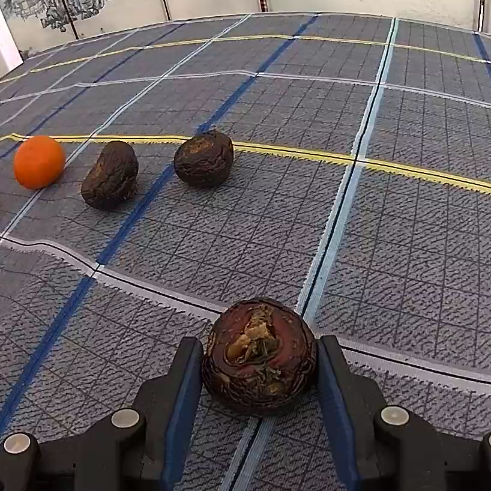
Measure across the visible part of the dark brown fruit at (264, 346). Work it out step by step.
True size ≈ 3.6 cm
Edges: (247, 413), (276, 301)
Size in pixels = √((276 - 247)² + (413 - 301)²) = 116 px
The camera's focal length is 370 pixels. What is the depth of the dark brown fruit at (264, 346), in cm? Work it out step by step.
Depth = focal length × true size / size in pixels = 370 × 3.6 / 116 = 11.5 cm
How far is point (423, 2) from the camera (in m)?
0.577
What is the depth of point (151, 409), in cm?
8.1
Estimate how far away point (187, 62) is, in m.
0.345
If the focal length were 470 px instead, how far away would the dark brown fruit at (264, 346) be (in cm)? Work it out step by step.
Depth = focal length × true size / size in pixels = 470 × 3.6 / 116 = 14.6 cm
